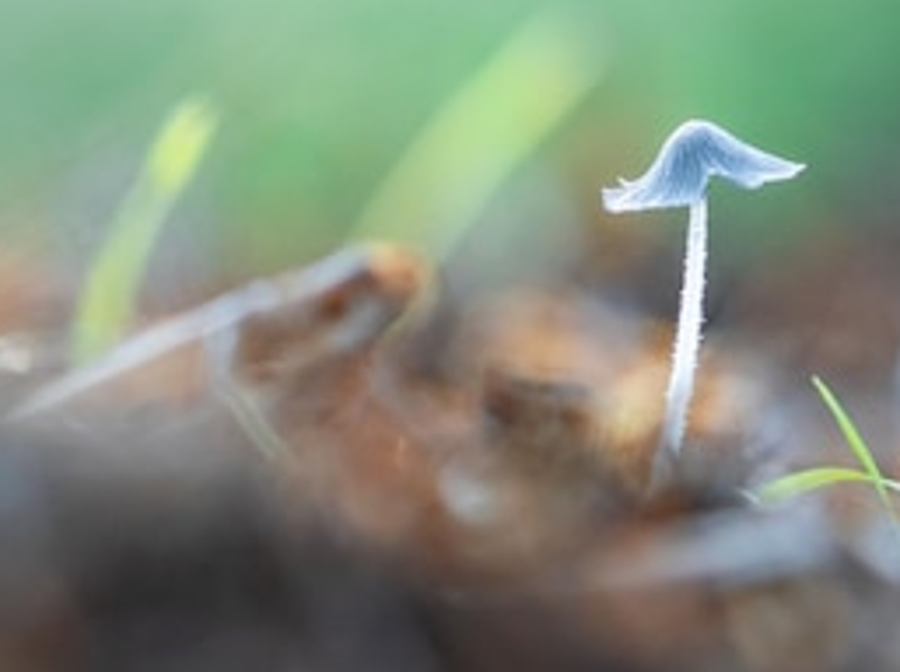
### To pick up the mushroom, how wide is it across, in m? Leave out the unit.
0.015

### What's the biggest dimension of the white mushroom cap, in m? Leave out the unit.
0.015

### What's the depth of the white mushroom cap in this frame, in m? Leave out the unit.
0.254

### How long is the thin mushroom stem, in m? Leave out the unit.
0.019

